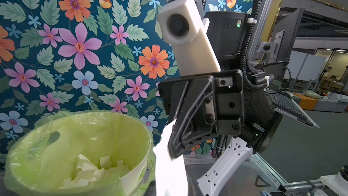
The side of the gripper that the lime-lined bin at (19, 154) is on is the left.
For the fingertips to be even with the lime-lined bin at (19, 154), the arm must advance 133 millimetres.
